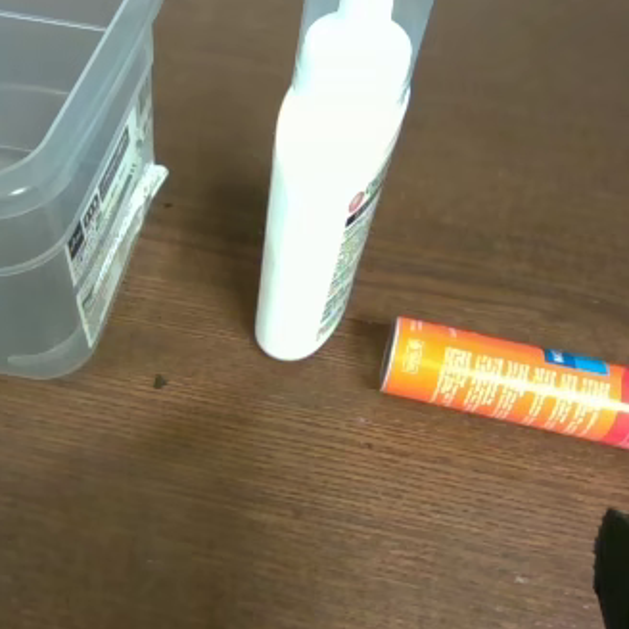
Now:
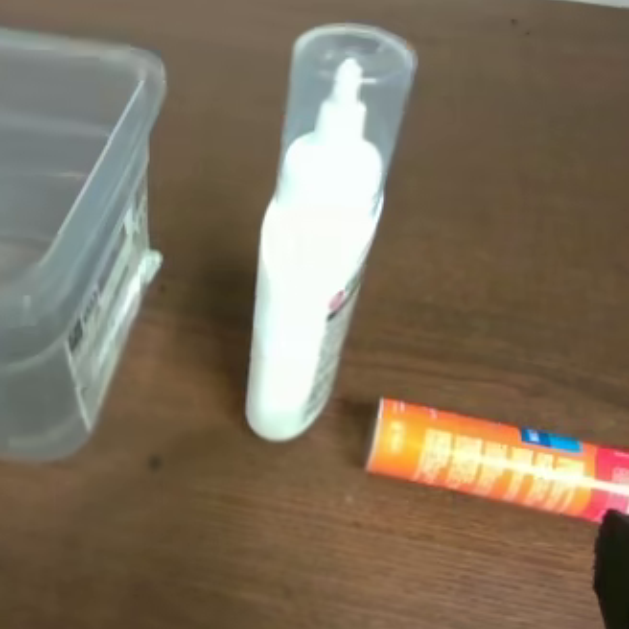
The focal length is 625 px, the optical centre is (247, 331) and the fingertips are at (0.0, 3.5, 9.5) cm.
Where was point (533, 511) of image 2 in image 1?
[553, 435]
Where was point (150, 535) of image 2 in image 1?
[156, 454]
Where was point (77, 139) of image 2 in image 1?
[67, 40]
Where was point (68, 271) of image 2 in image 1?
[66, 161]
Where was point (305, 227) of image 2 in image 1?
[326, 118]
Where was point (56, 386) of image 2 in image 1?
[56, 295]
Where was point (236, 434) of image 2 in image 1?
[245, 353]
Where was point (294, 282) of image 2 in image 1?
[311, 184]
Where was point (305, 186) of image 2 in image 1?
[327, 72]
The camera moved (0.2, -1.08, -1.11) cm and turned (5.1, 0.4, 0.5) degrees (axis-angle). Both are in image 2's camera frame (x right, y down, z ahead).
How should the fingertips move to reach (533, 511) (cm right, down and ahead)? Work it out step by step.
Match in image 1: (553, 435)
Lens distortion: small
Without the rotation = (553, 435) rotated by (-5.1, -0.4, -0.5) degrees = (554, 490)
Shift in x = 554 - 533 = 21 px
Pixels from centre = 554 - 247 = 307 px
Depth = (focal length × move right - pixels from centre × move ahead) / shift = (625 × 0.2 - 307 × (-1.11)) / 21 = (125 - (-340.77)) / 21 = 465.77 / 21 = 22.2 cm
Right of the camera ≈ 10.3 cm
Down from the camera ≈ 6.5 cm
From the fingertips = (right, down, depth) - fingertips = (10.3, 6.5, 22.2) - (0.0, 3.5, 9.5) = (10.3, 3.0, 12.7) cm
Between the fingers? no
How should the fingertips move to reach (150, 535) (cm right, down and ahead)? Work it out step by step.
Match in image 1: (156, 454)
Lens distortion: small, but there's too little parallax to triangulate reliably
Depth ≈ 21.7 cm
Right of the camera = (x - centre x) × depth / focal length = (150 - 247) × 21.7 / 625 = -3.4 cm
Down from the camera = (y - centre y) × depth / focal length = (535 - 331) × 21.7 / 625 = 7.1 cm
From the fingertips = (right, down, depth) - fingertips = (-3.4, 7.1, 21.7) - (0.0, 3.5, 9.5) = (-3.4, 3.6, 12.2) cm
Between the fingers? no
